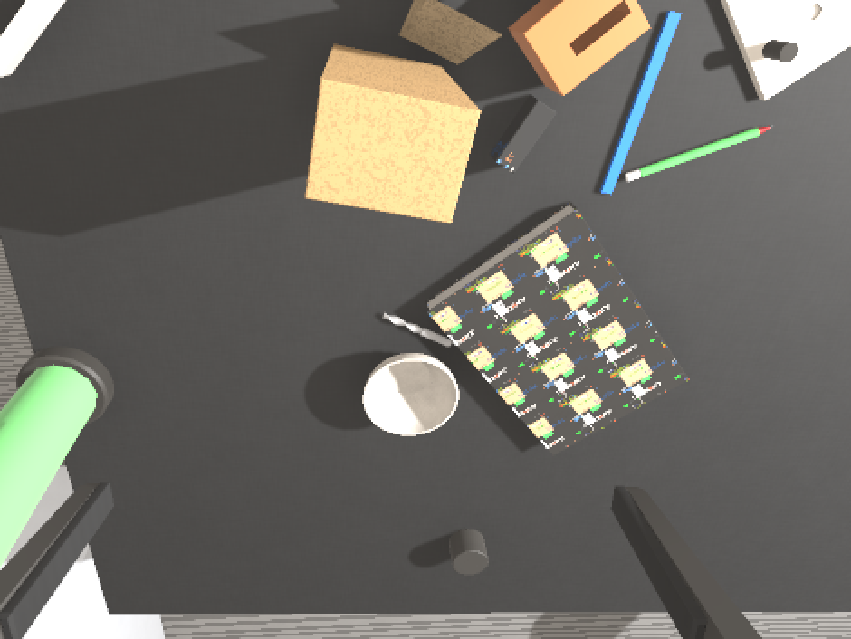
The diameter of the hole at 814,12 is 0.5 in.
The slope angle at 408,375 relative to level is 0 deg.
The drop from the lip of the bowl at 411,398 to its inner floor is 1.5 in.
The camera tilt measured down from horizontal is 59 deg.
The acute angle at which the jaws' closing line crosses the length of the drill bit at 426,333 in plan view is 27 deg.
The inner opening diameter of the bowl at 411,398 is 3.7 in.
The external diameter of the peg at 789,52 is 0.6 in.
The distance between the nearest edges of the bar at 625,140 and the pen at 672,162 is 0.2 in.
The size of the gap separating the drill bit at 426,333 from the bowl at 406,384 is 0.7 in.
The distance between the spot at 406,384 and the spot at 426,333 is 2.8 in.
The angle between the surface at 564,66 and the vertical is 90 deg.
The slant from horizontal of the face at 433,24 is 71 deg.
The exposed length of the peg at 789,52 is 0.9 in.
